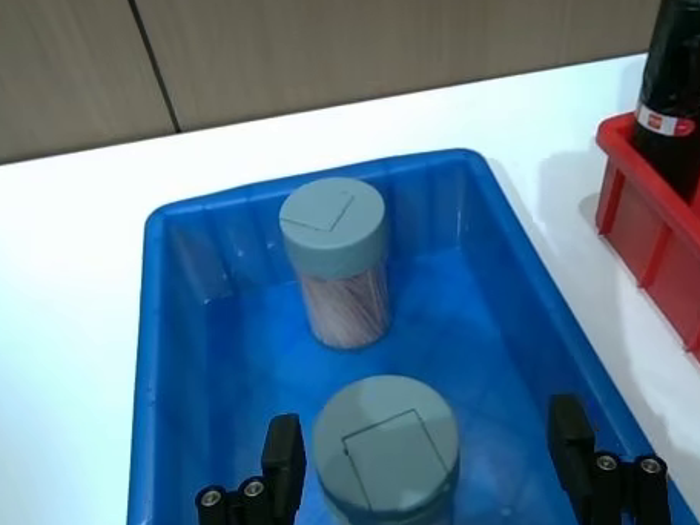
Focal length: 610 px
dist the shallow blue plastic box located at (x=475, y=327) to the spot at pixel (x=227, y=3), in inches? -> Just about 11.2 inches.
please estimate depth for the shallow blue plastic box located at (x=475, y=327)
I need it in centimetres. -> It's 32.0 centimetres away.
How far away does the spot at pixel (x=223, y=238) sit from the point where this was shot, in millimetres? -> Somewhere near 321 millimetres.
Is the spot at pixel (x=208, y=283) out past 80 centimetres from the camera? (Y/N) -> N
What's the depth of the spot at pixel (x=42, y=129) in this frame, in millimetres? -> Maybe 462 millimetres.
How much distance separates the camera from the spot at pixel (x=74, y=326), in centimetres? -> The depth is 35.8 centimetres.
